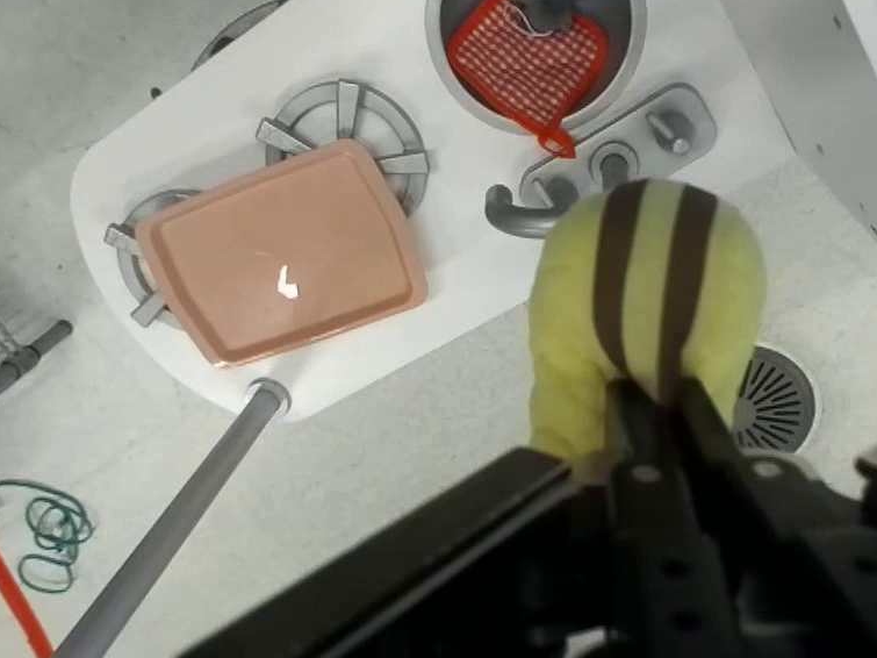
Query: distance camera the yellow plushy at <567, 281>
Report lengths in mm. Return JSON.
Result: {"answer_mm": 170}
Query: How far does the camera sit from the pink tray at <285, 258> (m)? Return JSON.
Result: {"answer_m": 0.711}
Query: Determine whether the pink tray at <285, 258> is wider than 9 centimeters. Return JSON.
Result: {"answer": true}
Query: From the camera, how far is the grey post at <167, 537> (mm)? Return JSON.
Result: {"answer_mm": 614}
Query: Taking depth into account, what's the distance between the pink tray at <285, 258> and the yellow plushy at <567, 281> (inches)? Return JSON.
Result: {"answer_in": 22.9}
